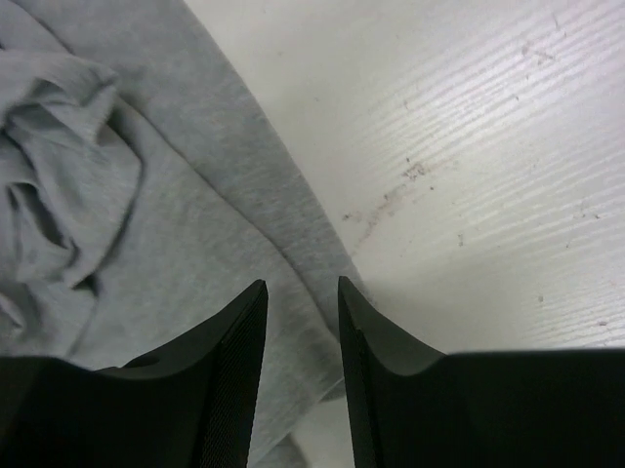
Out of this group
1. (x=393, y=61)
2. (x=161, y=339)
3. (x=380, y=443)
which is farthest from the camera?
(x=161, y=339)

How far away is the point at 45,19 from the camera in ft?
0.763

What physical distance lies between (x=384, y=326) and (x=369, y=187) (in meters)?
0.087

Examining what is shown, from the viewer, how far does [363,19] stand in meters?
0.165

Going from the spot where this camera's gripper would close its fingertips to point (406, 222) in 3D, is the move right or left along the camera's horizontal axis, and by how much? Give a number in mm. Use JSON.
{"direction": "right", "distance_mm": 45}

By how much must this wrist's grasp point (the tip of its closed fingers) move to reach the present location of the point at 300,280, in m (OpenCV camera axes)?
(-0.002, 0.001, 0.035)

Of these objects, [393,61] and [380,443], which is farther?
[393,61]

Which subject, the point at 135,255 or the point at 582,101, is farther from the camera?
the point at 135,255

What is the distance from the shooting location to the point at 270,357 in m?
0.186

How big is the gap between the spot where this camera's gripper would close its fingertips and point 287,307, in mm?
39

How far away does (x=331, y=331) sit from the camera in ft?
0.593

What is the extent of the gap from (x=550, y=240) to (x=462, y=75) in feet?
0.243

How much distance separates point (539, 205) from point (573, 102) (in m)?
0.039

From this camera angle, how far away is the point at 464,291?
16.0 cm

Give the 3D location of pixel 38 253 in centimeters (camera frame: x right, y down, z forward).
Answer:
(-16.2, 0.9, 22.4)

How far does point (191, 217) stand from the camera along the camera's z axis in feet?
0.661

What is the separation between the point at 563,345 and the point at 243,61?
0.189m

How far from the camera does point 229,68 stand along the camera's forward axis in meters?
0.191

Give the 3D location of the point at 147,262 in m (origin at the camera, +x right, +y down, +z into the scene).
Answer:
(-0.093, 0.014, 0.214)

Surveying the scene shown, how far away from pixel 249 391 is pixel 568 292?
0.408 ft

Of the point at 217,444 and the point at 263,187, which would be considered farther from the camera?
the point at 263,187

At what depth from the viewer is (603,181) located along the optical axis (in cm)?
14.0

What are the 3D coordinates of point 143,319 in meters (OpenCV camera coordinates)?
(-0.097, 0.046, 0.217)

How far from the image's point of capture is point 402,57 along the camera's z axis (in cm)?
16.1

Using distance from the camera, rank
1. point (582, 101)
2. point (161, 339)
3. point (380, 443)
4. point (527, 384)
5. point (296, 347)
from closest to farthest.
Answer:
point (527, 384)
point (380, 443)
point (582, 101)
point (296, 347)
point (161, 339)

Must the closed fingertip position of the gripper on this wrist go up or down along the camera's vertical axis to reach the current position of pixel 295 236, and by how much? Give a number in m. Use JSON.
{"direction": "up", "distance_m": 0.020}

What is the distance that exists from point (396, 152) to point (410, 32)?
0.050m
